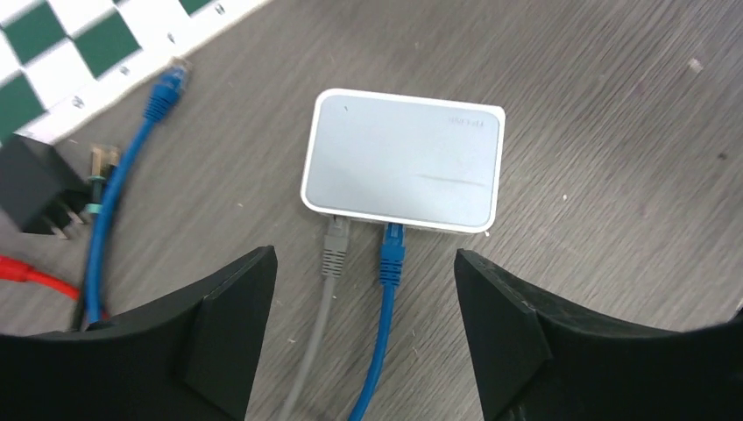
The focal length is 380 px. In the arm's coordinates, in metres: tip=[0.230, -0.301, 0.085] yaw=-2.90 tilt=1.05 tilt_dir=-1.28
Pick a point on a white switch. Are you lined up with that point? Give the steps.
White switch: pixel (404, 161)
Spot straight below the gripper: (375, 265)
Error right in the image ≈ 0.017 m
Error up in the image ≈ 0.053 m
Image right, in the arm's axes = (cos(yaw), sin(yaw)) = (cos(-2.90), sin(-2.90)) = (-0.971, -0.239)
Image up, in the arm's axes = (-sin(yaw), cos(yaw)) = (0.239, -0.971)
Move = error right × image right + error up × image up = 0.017 × (-0.971, -0.239) + 0.053 × (0.239, -0.971) = (-0.004, -0.056) m
Target = tip + move = (0.230, -0.301) + (-0.004, -0.056) = (0.226, -0.357) m
Length of the move = √((-0.004)² + (-0.056)²) = 0.056 m
Lined up (within 0.02 m)? 0.056 ≥ 0.02, so no
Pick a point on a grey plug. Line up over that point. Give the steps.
Grey plug: pixel (336, 250)
Spot straight below the gripper: (375, 265)
Error right in the image ≈ -0.020 m
Error up in the image ≈ 0.007 m
Image right, in the arm's axes = (cos(yaw), sin(yaw)) = (cos(-2.90), sin(-2.90)) = (-0.971, -0.239)
Image up, in the arm's axes = (-sin(yaw), cos(yaw)) = (0.239, -0.971)
Move = error right × image right + error up × image up = -0.020 × (-0.971, -0.239) + 0.007 × (0.239, -0.971) = (0.021, -0.002) m
Target = tip + move = (0.230, -0.301) + (0.021, -0.002) = (0.251, -0.303) m
Length of the move = √(0.021² + (-0.002)²) = 0.021 m
Lined up before the move (within 0.02 m)? 0.021 ≥ 0.02, so no
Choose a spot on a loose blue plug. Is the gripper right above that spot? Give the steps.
Loose blue plug: pixel (167, 88)
Spot straight below the gripper: (375, 265)
Error right in the image ≈ -0.124 m
Error up in the image ≈ 0.105 m
Image right, in the arm's axes = (cos(yaw), sin(yaw)) = (cos(-2.90), sin(-2.90)) = (-0.971, -0.239)
Image up, in the arm's axes = (-sin(yaw), cos(yaw)) = (0.239, -0.971)
Move = error right × image right + error up × image up = -0.124 × (-0.971, -0.239) + 0.105 × (0.239, -0.971) = (0.145, -0.072) m
Target = tip + move = (0.230, -0.301) + (0.145, -0.072) = (0.375, -0.373) m
Length of the move = √(0.145² + (-0.072)²) = 0.162 m
Lined up (within 0.02 m)? 0.162 ≥ 0.02, so no
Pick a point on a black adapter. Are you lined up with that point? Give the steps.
Black adapter: pixel (35, 188)
Spot straight below the gripper: (375, 265)
Error right in the image ≈ -0.190 m
Error up in the image ≈ 0.042 m
Image right, in the arm's axes = (cos(yaw), sin(yaw)) = (cos(-2.90), sin(-2.90)) = (-0.971, -0.239)
Image up, in the arm's axes = (-sin(yaw), cos(yaw)) = (0.239, -0.971)
Move = error right × image right + error up × image up = -0.190 × (-0.971, -0.239) + 0.042 × (0.239, -0.971) = (0.195, 0.005) m
Target = tip + move = (0.230, -0.301) + (0.195, 0.005) = (0.425, -0.296) m
Length of the move = √(0.195² + 0.005²) = 0.195 m
Lined up (within 0.02 m)? 0.195 ≥ 0.02, so no
